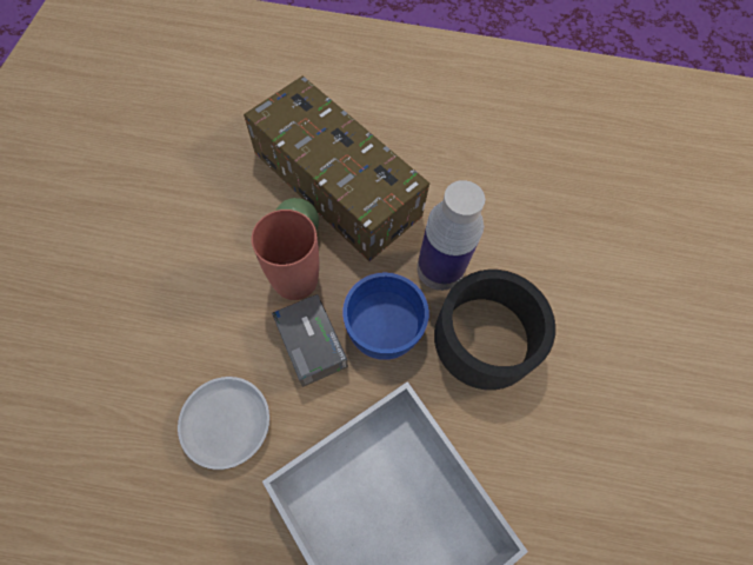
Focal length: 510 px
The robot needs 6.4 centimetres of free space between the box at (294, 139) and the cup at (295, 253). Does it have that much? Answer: no
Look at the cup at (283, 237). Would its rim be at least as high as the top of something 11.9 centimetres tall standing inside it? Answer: no
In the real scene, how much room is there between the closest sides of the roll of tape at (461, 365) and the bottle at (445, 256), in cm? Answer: 0.9
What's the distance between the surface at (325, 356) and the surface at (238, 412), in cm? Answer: 8.6
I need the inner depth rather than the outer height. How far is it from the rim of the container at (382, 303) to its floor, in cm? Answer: 2.8
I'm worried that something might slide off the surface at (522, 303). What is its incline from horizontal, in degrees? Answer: 90
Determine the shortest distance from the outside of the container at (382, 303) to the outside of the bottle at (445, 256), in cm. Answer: 2.0
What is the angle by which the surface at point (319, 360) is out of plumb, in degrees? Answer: 90
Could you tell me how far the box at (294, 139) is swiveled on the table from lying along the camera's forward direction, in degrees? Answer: 48
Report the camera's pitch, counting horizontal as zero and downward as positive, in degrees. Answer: 66
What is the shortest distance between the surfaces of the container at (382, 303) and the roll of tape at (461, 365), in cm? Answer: 0.9
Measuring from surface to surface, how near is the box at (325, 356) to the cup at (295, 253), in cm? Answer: 0.9
